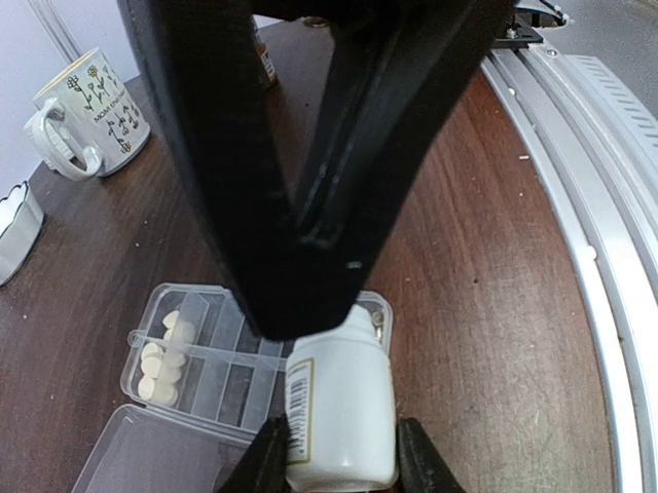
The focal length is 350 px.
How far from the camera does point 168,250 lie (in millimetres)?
215

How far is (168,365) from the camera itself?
0.15 m

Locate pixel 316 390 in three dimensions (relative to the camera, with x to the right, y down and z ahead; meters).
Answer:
(-0.006, 0.035, 0.086)

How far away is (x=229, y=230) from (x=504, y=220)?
6.35 inches

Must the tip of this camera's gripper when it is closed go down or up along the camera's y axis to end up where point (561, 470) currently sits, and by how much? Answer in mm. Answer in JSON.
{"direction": "down", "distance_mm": 29}

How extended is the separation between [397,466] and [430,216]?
13.0 cm

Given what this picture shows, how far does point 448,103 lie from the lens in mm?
46

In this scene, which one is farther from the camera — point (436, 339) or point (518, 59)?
point (518, 59)

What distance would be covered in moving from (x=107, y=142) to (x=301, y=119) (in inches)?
7.86

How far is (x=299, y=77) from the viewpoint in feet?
1.03

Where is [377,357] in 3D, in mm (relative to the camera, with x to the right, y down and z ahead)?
(11, 29, 97)

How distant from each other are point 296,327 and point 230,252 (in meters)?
0.02

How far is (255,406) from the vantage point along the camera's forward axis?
141 mm

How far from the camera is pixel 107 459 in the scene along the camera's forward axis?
0.14 m

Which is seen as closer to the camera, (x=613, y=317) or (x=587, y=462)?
(x=587, y=462)

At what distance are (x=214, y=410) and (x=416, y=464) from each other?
10.8 cm

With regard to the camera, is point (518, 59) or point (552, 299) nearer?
point (552, 299)

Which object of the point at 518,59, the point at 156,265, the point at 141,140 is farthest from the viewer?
the point at 141,140

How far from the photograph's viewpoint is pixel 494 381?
12.5 cm

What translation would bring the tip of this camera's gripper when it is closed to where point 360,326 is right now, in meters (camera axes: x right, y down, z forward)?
(0.005, -0.032, 0.010)

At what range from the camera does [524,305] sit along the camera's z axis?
13.9 centimetres

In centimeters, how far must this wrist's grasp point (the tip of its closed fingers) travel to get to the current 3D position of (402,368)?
5.2

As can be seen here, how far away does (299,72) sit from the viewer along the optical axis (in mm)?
323

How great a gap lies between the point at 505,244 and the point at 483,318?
0.138 feet

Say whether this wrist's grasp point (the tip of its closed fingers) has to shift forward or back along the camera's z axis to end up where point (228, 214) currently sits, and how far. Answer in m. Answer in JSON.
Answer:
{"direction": "back", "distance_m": 0.054}

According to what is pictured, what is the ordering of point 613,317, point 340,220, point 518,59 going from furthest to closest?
1. point 518,59
2. point 613,317
3. point 340,220

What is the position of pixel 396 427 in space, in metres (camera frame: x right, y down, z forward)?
(0.016, 0.048, 0.089)
